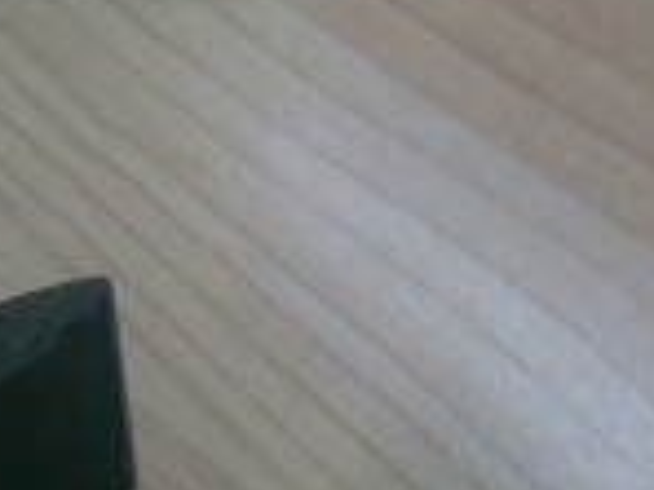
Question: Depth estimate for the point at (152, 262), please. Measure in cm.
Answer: roughly 14 cm

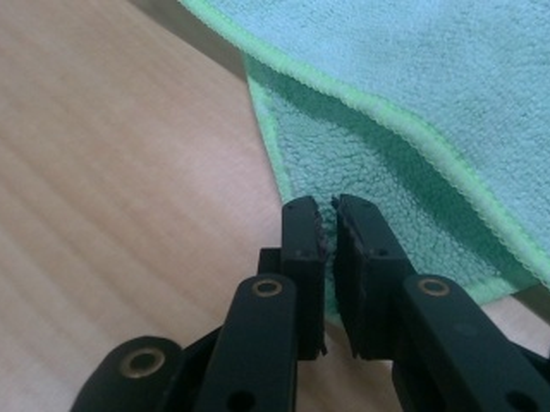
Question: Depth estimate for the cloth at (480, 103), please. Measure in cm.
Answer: roughly 10 cm

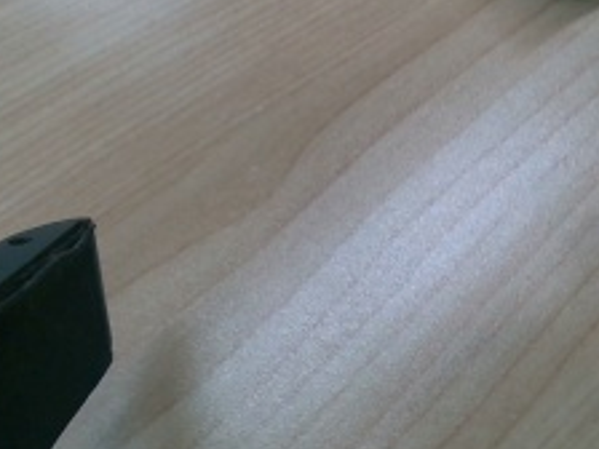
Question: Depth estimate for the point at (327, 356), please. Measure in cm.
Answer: roughly 11 cm

